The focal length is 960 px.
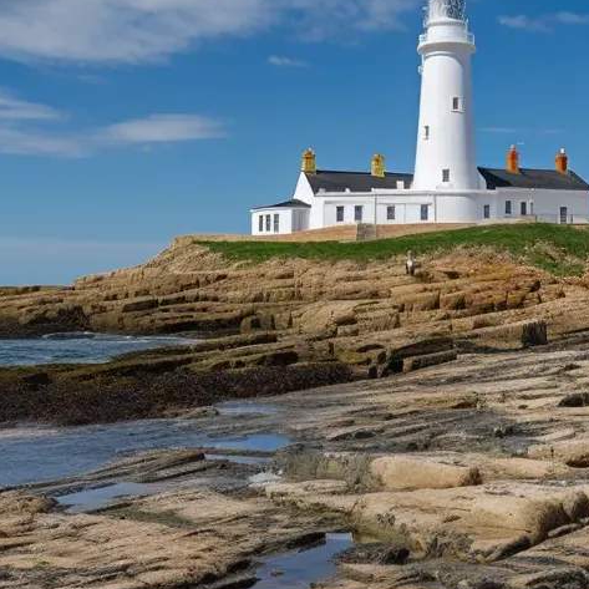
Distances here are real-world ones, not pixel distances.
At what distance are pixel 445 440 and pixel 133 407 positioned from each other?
40.1 feet

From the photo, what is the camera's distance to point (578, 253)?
237 ft

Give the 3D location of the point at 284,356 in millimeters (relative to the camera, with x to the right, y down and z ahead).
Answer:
(-304, 2153, 33424)

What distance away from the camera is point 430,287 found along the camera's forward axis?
144 feet

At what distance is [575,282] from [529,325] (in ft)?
52.5

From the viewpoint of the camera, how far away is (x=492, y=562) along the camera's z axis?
11.4 m

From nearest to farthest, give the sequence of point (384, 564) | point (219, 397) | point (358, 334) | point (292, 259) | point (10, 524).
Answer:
point (384, 564) < point (10, 524) < point (219, 397) < point (358, 334) < point (292, 259)

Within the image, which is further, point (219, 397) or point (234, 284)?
point (234, 284)

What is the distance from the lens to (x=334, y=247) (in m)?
73.3

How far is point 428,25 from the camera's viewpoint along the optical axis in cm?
7798

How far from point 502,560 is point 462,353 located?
2174 centimetres

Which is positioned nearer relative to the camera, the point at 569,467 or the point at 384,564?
the point at 384,564

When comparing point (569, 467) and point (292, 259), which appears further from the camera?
point (292, 259)

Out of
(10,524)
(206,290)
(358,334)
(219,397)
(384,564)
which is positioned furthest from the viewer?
(206,290)

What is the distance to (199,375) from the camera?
3215 centimetres

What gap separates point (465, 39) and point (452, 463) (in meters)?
67.4

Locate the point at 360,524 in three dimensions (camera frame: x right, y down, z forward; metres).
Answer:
(0.93, 3.19, 13.33)

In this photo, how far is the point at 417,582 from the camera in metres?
11.0

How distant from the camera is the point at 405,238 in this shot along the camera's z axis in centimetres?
7238

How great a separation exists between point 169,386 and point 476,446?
593 inches

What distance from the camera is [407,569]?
11236mm

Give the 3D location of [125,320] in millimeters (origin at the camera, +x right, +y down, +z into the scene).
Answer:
(-9800, 1531, 57381)

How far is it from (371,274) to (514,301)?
41.1 feet
